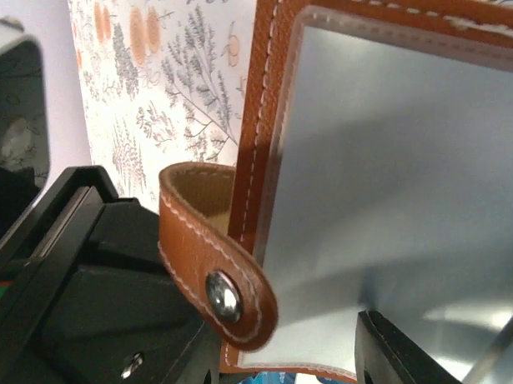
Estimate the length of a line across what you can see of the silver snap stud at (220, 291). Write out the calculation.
Real size ≈ 1.0 cm
Opposite edges: (211, 272), (235, 321)
Size in pixels = √((235 − 211)² + (321 − 272)²) = 55 px
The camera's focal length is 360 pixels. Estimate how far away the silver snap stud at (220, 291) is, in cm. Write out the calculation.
Depth = focal length × real size ÷ size in pixels = 360 × 1.0 ÷ 55 = 6.5 cm
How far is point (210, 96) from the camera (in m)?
0.194
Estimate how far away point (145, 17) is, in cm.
25.8
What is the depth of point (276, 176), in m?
0.078
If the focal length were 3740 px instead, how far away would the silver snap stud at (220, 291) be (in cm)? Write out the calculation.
Depth = focal length × real size ÷ size in pixels = 3740 × 1.0 ÷ 55 = 68.0 cm
